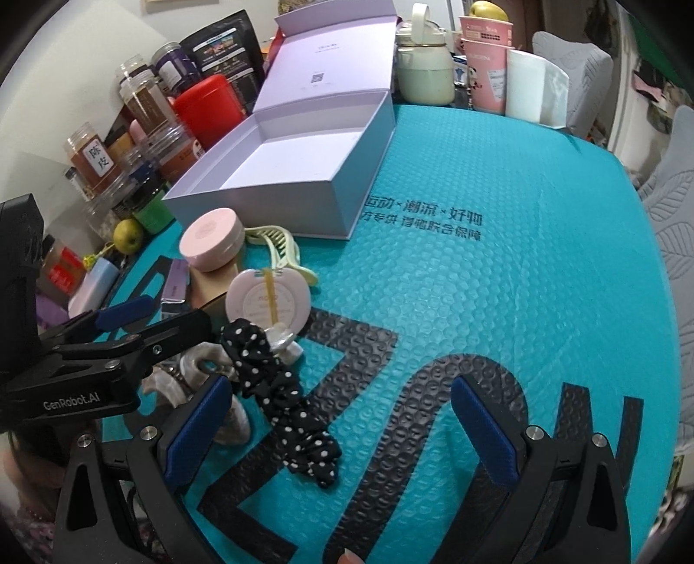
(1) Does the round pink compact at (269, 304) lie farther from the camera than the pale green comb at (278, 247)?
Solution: No
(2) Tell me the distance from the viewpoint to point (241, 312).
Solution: 0.158 m from the camera.
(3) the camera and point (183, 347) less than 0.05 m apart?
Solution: No
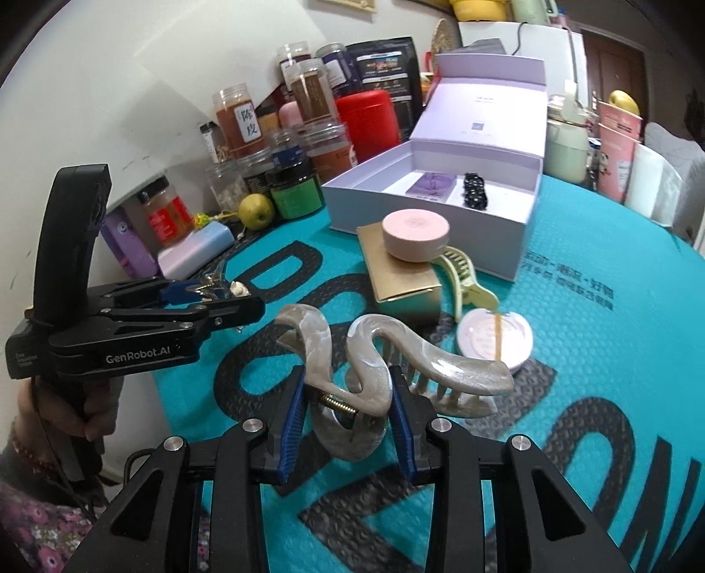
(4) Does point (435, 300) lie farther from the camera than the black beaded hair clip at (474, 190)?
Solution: No
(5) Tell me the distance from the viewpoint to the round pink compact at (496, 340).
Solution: 0.159 m from the camera.
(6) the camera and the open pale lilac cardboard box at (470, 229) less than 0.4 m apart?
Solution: Yes
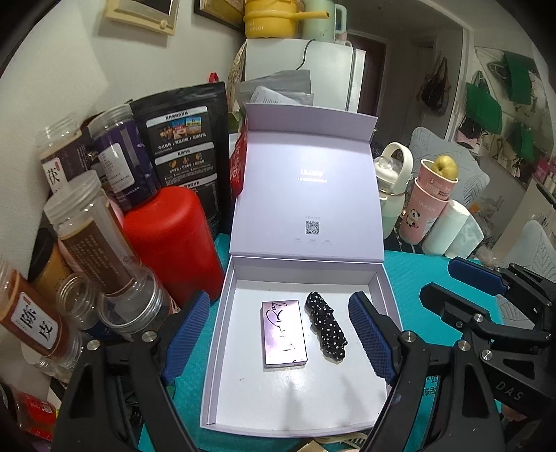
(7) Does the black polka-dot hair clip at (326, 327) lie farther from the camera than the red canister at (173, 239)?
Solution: Yes
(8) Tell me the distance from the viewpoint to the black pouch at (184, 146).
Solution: 0.258 m from the camera.
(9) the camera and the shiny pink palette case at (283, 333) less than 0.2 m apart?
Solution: No
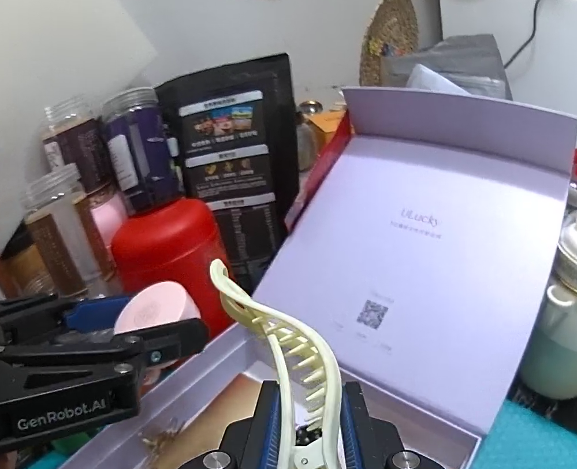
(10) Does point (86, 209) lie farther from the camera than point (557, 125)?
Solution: Yes
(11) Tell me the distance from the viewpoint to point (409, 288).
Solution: 0.248 m from the camera.
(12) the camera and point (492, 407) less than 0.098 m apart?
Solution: No
